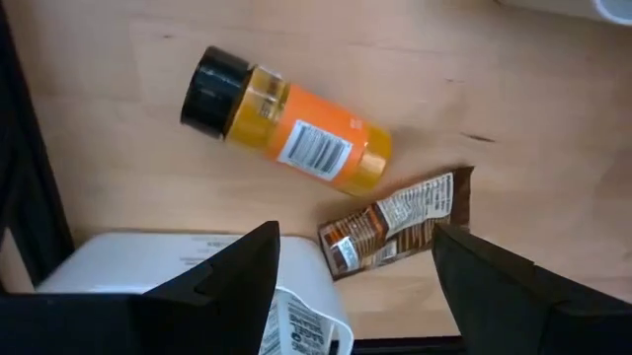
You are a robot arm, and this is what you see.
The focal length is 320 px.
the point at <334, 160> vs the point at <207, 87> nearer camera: point at <207, 87>
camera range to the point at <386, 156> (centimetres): 18.4
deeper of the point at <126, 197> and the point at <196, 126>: point at <126, 197>
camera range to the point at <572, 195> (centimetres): 27.1
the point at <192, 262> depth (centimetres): 20.5
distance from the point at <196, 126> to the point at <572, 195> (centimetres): 30.3
